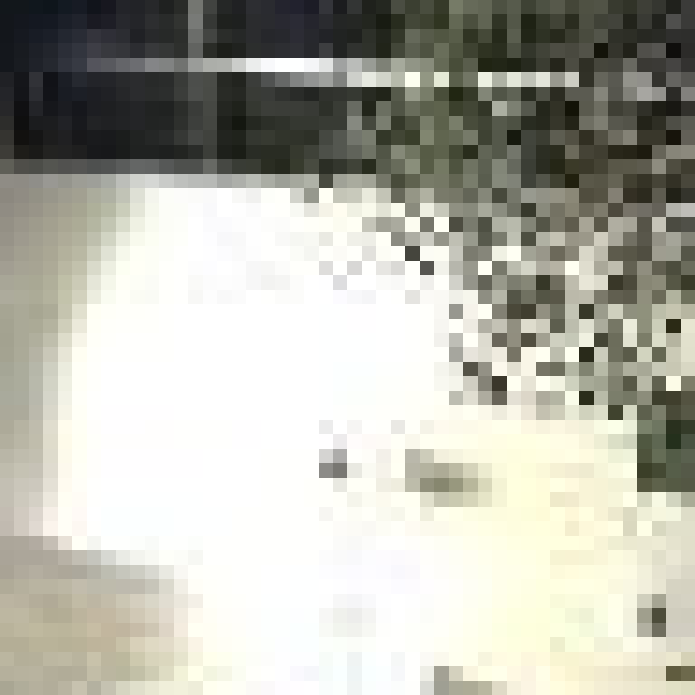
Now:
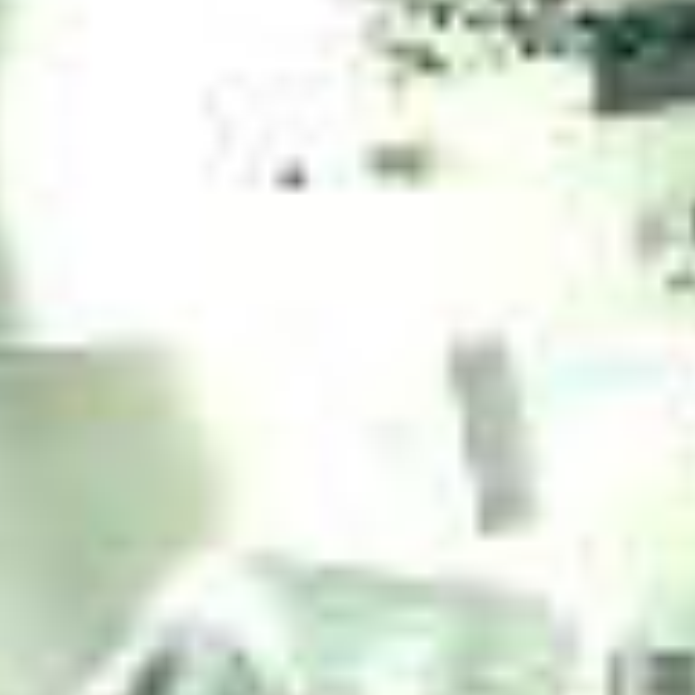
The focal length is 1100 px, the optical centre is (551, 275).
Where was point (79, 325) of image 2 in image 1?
[91, 534]
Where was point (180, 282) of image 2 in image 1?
[199, 528]
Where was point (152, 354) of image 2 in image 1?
[152, 583]
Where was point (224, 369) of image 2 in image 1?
[215, 628]
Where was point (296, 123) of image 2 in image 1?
[354, 412]
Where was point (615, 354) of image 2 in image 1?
out of view
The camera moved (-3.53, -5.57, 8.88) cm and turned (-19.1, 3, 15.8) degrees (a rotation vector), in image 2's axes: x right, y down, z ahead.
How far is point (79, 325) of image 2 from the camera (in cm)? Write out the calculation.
Same point in image 1: (91, 534)
Lens distortion: too large to triangulate
Depth ≈ 381.9 cm
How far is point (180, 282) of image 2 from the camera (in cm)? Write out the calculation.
Same point in image 1: (199, 528)
Lens distortion: too large to triangulate
Depth ≈ 370.3 cm
